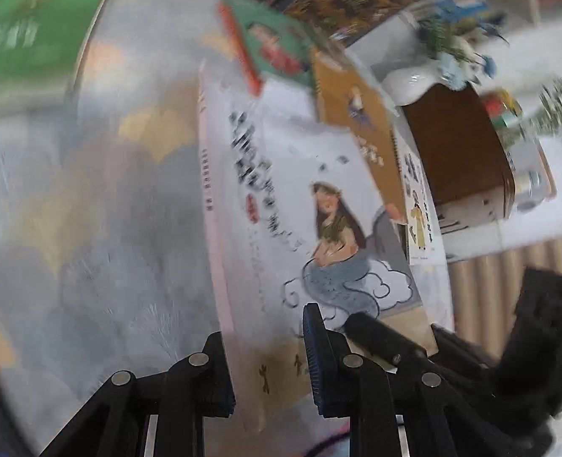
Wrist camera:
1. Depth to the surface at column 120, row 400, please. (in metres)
0.05
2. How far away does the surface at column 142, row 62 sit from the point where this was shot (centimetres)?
15
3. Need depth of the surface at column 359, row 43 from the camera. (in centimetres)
47
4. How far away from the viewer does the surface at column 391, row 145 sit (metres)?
0.35
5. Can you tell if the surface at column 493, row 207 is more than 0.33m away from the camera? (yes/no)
yes
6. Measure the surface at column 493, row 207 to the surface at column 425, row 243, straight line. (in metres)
0.61
